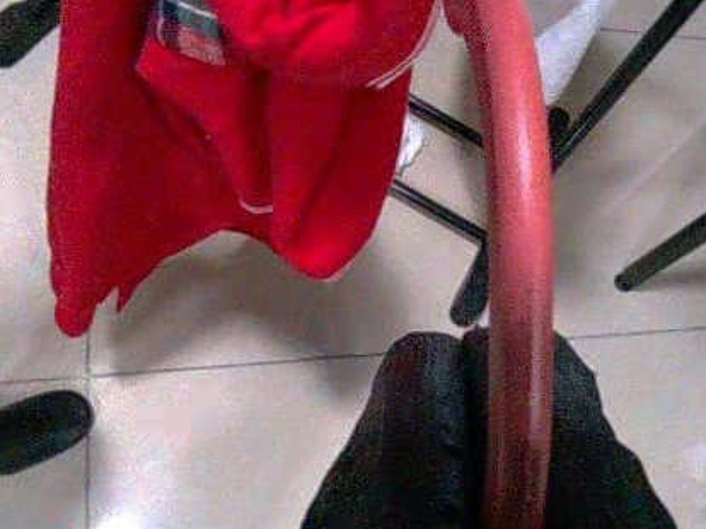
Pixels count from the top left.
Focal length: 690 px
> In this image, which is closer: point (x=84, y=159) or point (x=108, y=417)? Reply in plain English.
For point (x=84, y=159) versus point (x=108, y=417), closer to the camera is point (x=84, y=159).
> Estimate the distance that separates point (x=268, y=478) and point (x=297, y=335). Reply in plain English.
Point (x=268, y=478) and point (x=297, y=335) sit about 16.8 centimeters from each other.
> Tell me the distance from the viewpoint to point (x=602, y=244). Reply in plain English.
The distance between the lens and point (x=602, y=244) is 96.8 centimeters.
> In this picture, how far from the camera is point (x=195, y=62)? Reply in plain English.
The estimated depth of point (x=195, y=62) from the camera is 39.0 centimeters.
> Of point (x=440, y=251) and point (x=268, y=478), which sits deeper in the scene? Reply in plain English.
Checking point (x=440, y=251) against point (x=268, y=478), the farther from the camera turns out to be point (x=440, y=251).
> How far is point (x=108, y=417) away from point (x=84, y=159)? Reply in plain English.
The distance separating point (x=108, y=417) and point (x=84, y=159) is roughly 38.0 centimeters.
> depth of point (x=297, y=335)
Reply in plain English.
Point (x=297, y=335) lies at roughly 82.3 centimeters from the camera.
